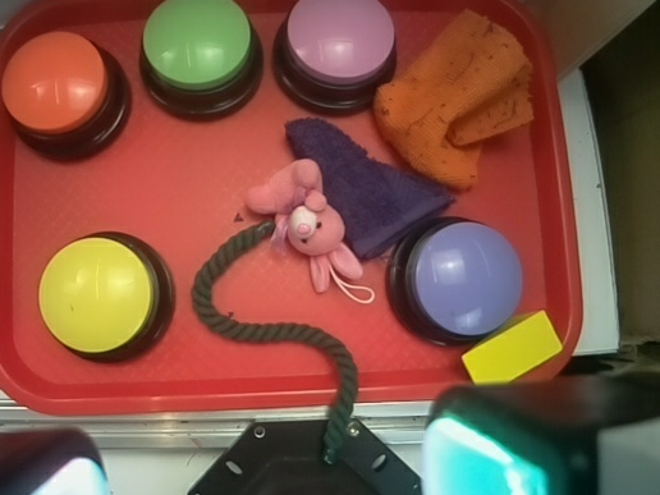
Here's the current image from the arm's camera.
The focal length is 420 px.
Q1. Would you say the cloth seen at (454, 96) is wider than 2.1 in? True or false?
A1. True.

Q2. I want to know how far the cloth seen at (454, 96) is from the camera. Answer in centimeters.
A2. Approximately 25.3 cm.

